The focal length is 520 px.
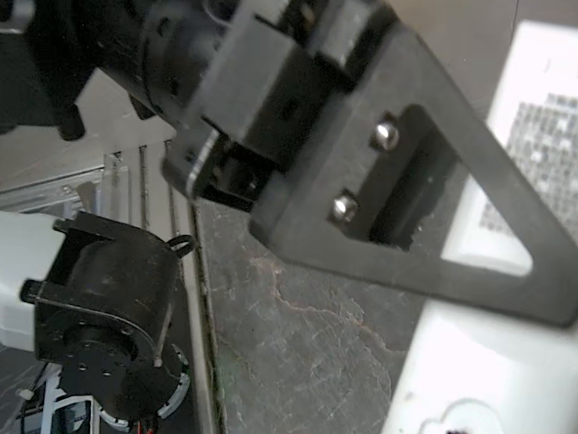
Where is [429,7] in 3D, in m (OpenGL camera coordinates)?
(0.046, 0.063, -0.167)

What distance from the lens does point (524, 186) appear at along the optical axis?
0.399ft

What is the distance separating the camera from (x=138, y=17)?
192 millimetres

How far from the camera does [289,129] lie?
13.8cm

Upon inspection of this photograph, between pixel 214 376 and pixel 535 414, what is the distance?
349mm

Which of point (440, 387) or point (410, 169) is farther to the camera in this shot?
point (410, 169)

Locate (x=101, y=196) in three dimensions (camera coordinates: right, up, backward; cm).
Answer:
(-20.2, 1.8, -61.4)

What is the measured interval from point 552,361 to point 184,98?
0.137m

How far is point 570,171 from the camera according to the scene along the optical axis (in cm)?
12.5

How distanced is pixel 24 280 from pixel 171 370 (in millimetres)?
135

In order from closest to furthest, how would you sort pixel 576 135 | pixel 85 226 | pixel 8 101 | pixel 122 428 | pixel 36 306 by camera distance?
pixel 576 135
pixel 8 101
pixel 36 306
pixel 85 226
pixel 122 428

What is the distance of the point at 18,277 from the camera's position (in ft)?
0.999

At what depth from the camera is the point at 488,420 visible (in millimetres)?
124

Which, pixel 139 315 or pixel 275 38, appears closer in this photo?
pixel 275 38

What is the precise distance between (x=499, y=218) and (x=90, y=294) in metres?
0.249

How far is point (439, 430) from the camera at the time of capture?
0.129m

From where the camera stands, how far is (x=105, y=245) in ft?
1.122

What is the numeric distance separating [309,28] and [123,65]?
0.310 feet

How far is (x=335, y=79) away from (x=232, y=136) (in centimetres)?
3.2

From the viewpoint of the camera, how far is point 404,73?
13.2 centimetres

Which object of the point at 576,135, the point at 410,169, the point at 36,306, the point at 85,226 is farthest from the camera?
the point at 85,226

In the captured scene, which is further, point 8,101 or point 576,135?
point 8,101

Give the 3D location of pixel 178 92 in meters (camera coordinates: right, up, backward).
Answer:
(-0.035, 0.038, -0.184)
